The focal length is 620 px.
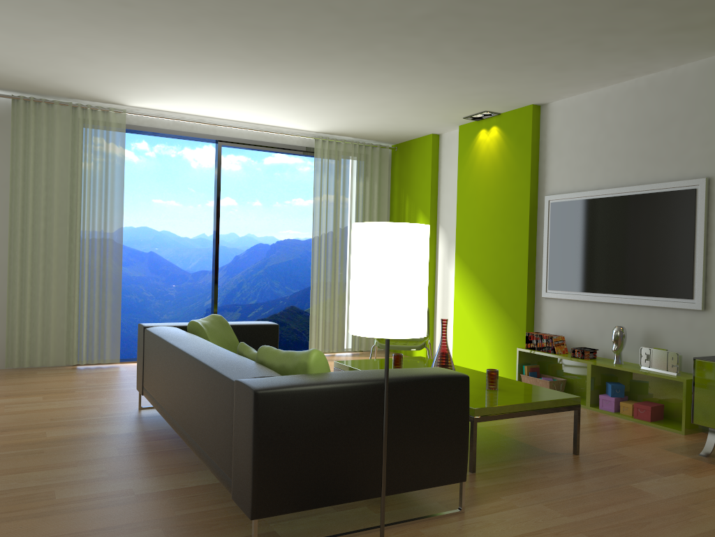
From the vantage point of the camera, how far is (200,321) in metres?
4.30

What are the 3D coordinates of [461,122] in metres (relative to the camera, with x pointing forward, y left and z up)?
(6.57, -1.11, 1.55)

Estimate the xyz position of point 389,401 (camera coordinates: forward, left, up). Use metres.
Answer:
(2.54, -0.13, -0.54)

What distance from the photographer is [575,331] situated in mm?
5412

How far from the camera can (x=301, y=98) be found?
5.80 metres

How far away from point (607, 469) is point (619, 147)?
275 cm

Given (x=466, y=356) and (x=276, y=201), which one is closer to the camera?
(x=466, y=356)

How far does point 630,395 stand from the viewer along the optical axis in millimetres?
4870

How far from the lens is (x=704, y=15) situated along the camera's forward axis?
3684 millimetres

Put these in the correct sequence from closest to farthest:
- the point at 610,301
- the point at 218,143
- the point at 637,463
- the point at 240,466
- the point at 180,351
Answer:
the point at 240,466 < the point at 180,351 < the point at 637,463 < the point at 610,301 < the point at 218,143

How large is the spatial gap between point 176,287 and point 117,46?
28.6 ft

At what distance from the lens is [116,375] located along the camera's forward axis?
579 centimetres

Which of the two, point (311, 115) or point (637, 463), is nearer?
point (637, 463)

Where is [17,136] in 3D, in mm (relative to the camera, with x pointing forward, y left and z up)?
(5848, 3208, 1243)

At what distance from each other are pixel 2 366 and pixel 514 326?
4.92 m

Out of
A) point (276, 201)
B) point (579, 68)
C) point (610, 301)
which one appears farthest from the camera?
point (276, 201)

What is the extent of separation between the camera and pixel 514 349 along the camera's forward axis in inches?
233

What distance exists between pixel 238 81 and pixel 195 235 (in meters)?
8.02

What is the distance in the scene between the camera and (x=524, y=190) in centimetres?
584

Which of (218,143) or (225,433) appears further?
(218,143)

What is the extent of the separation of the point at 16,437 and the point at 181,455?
1.10 metres

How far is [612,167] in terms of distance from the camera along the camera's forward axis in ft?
16.7

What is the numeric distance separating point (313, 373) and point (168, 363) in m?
1.34
